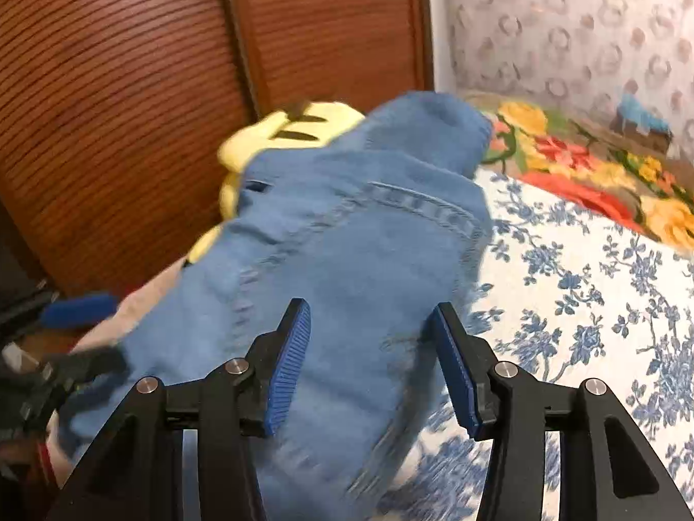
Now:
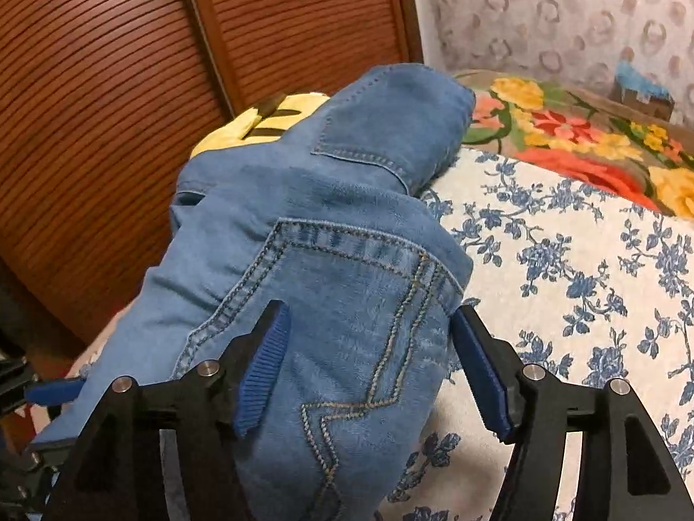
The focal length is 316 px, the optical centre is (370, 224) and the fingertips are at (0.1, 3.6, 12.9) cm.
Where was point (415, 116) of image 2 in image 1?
[444, 138]
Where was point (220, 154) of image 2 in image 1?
[283, 153]
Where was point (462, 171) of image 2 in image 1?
[479, 188]
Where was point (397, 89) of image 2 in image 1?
[430, 115]
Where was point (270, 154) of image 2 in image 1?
[325, 159]
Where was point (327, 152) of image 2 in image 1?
[375, 161]
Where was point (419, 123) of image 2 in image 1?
[447, 144]
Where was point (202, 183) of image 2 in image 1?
[267, 175]
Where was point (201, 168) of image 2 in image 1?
[267, 163]
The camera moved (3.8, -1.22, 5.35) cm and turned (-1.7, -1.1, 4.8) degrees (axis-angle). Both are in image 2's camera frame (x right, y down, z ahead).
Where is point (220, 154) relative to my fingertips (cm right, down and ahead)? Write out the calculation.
Match in image 1: (283, 153)
Lens distortion: too large to triangulate
Depth ≈ 22.9 cm
Right of the camera ≈ -12.0 cm
Down from the camera ≈ -5.6 cm
From the fingertips = (right, down, depth) - fingertips = (-12.0, -5.6, 22.9) - (0.1, 3.6, 12.9) = (-12.1, -9.2, 10.0) cm
Between the fingers? no
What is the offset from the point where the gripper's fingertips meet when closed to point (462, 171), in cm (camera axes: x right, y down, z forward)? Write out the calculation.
Match in image 1: (479, 188)
Lens distortion: too large to triangulate
Depth ≈ 26.2 cm
Right of the camera ≈ 7.9 cm
Down from the camera ≈ -4.6 cm
From the fingertips = (right, down, depth) - fingertips = (7.9, -4.6, 26.2) - (0.1, 3.6, 12.9) = (7.8, -8.2, 13.3) cm
Between the fingers? no
